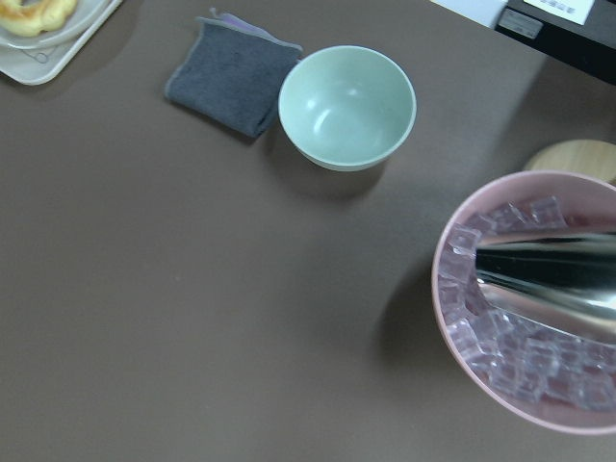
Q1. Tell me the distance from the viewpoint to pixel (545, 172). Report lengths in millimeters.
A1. 369 millimeters

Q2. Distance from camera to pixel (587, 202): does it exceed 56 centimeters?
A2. no

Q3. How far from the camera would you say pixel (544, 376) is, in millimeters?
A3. 359 millimeters

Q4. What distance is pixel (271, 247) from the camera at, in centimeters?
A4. 45.5 centimeters

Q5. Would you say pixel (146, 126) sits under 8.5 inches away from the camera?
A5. no

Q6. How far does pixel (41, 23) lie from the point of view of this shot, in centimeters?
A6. 51.9 centimeters

